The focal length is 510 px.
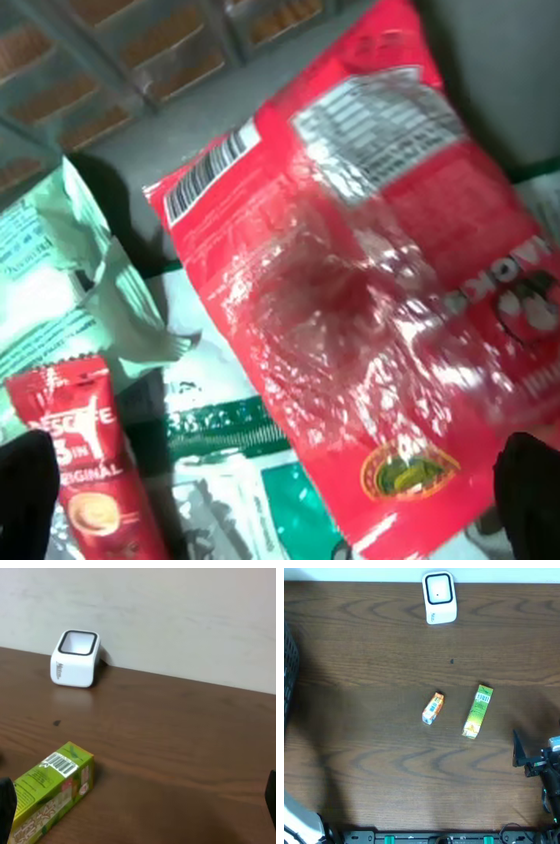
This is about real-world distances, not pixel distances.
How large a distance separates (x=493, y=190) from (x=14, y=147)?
0.146 meters

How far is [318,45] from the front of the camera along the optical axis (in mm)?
178

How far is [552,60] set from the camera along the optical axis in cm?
17.5

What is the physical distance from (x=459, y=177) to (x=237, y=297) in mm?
70

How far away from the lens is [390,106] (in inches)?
5.66

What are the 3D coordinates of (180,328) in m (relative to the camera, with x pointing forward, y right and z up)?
(0.182, -0.035, -0.017)

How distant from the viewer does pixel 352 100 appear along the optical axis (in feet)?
0.478

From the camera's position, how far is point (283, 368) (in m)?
0.148

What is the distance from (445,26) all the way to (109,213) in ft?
0.455

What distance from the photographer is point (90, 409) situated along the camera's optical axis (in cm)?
15.8

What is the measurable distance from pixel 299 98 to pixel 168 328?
0.090m

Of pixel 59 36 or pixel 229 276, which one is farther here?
pixel 229 276

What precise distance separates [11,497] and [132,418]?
100mm

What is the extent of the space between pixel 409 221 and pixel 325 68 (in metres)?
0.053

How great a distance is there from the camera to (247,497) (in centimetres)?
17.7

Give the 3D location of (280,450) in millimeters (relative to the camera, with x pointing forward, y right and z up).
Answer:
(176, 0, -58)

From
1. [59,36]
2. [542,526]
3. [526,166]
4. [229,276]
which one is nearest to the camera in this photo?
[542,526]

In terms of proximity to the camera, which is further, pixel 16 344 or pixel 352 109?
pixel 16 344

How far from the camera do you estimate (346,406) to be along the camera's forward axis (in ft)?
0.469

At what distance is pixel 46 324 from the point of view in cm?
16.6

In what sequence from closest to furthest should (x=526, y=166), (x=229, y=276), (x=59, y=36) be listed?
(x=59, y=36) < (x=229, y=276) < (x=526, y=166)

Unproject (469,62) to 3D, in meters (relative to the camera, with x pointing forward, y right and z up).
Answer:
(0.178, 0.066, 0.076)

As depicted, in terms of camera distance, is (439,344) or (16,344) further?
(16,344)
